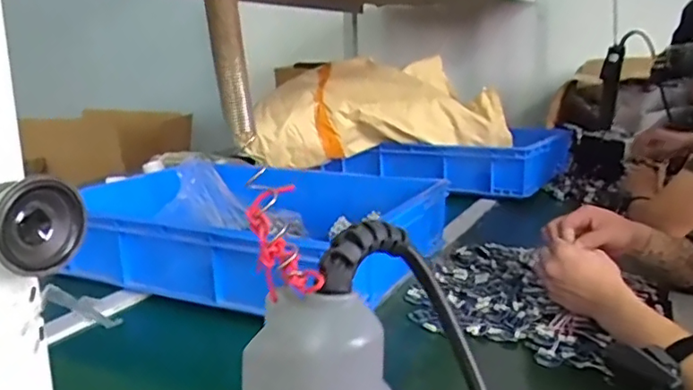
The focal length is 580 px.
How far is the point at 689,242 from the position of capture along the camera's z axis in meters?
0.86

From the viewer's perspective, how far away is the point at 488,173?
1366 mm

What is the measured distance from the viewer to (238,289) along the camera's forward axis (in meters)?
0.80

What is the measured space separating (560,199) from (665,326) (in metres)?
0.92

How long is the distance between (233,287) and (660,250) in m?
0.62

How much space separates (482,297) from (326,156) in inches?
28.52

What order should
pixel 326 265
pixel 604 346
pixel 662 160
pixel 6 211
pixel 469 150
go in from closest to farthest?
pixel 326 265 < pixel 6 211 < pixel 604 346 < pixel 469 150 < pixel 662 160

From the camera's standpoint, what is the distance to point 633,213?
3.662 ft

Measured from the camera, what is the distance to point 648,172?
59.38 inches

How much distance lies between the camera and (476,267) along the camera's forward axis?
0.94 metres

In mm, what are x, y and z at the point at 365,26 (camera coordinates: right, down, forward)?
(74, -651, 2235)

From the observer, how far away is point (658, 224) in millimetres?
1075

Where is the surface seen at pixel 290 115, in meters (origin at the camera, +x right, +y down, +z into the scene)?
(-0.137, -0.194, 1.418)

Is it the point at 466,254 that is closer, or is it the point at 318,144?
the point at 466,254

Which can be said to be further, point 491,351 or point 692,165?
point 692,165

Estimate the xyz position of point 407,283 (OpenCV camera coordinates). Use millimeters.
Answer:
(89, 128, 840)

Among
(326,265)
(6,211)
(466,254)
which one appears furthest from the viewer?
(466,254)

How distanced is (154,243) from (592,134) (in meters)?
1.30

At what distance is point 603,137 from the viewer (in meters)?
1.60

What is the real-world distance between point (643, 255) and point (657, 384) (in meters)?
0.35

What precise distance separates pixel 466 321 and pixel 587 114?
1.35m

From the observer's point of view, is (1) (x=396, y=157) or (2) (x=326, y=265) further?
(1) (x=396, y=157)

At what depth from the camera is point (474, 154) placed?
1.37m
